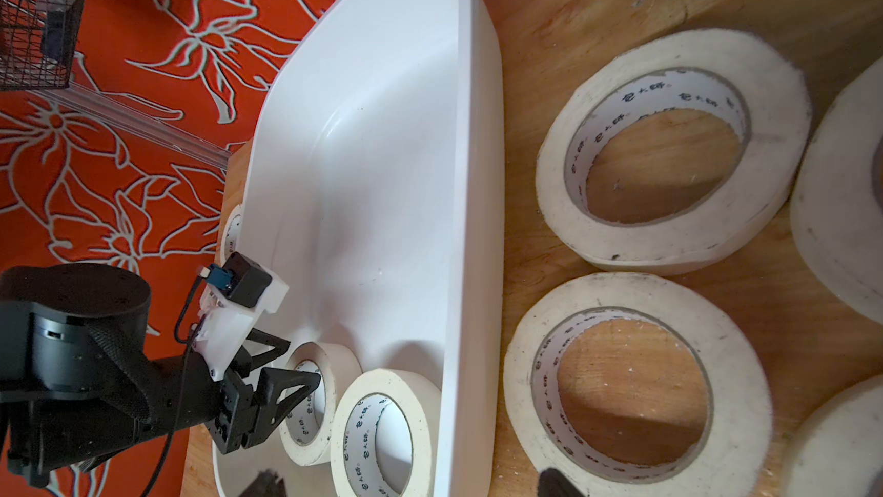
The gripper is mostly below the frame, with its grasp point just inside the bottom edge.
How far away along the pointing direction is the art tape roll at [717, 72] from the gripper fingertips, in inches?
Roughly 5.3 in.
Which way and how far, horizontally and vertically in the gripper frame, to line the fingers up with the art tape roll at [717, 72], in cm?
Move 15.0 cm right and 10.2 cm up.
